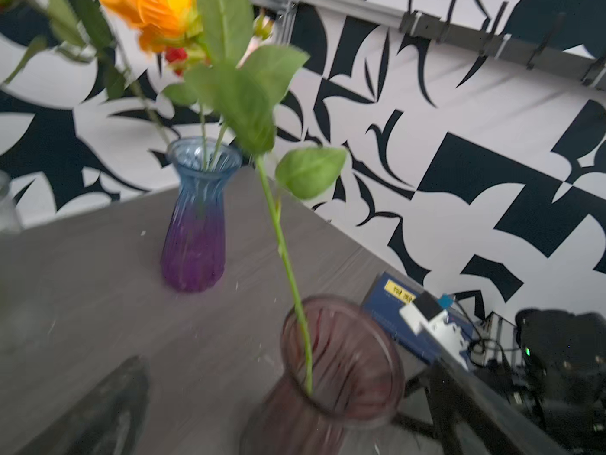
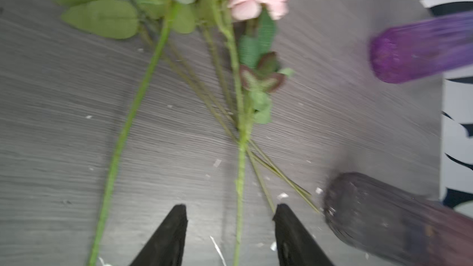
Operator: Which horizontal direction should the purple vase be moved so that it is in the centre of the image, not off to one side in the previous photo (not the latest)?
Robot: right
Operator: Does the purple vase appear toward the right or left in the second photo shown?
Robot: right
